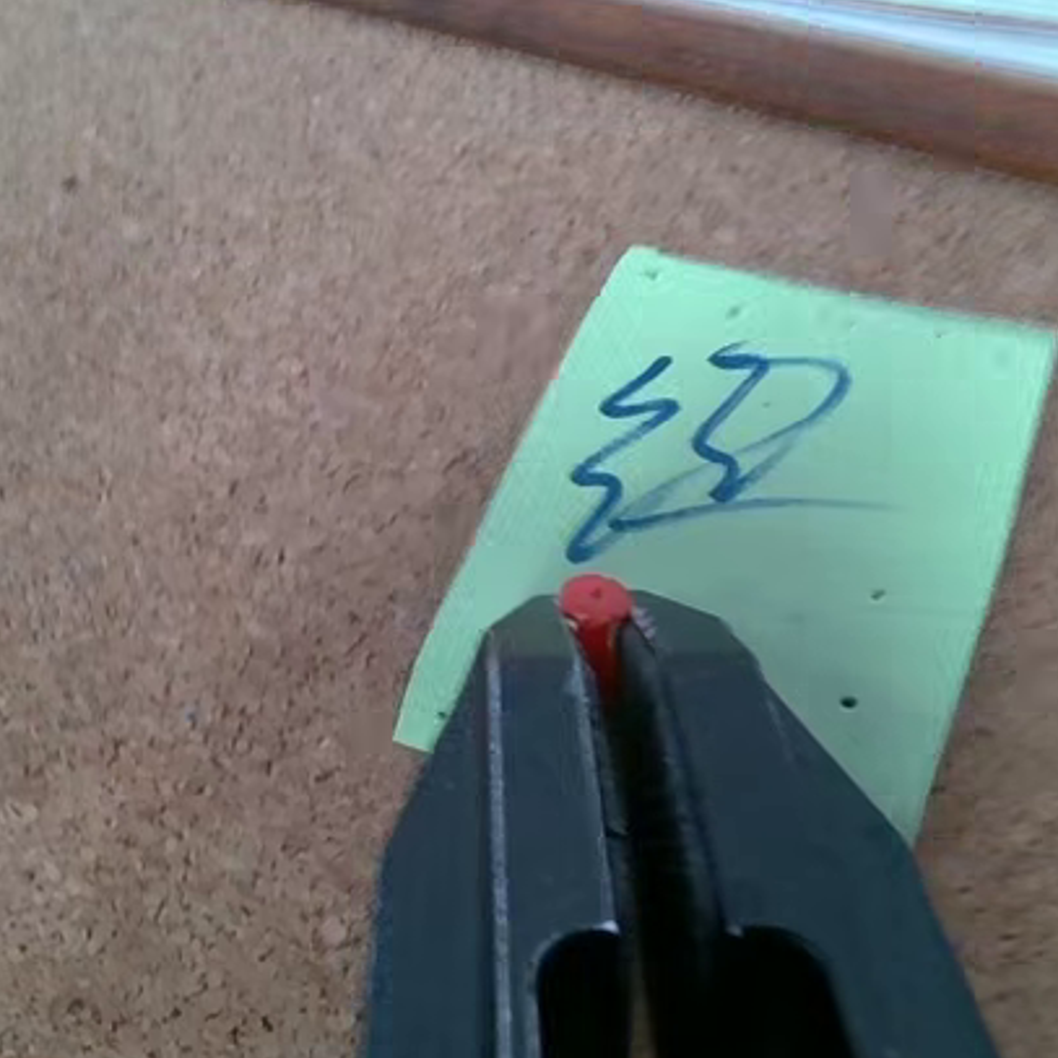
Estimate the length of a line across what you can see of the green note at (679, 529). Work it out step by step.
Physical size ≈ 5.6 cm
Edges: (495, 492), (992, 592)
Size in the image = √((992 - 495)² + (592 - 492)²) = 507 px
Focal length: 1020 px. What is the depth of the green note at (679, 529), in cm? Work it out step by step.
Distance from the camera = focal length · physical size / size in the image = 1020 · 5.6 / 507 = 11.3 cm
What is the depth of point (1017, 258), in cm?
12.7
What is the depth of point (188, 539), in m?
0.13
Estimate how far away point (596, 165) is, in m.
0.15
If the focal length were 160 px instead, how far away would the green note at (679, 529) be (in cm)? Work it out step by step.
Distance from the camera = focal length · physical size / size in the image = 160 · 5.6 / 507 = 1.8 cm
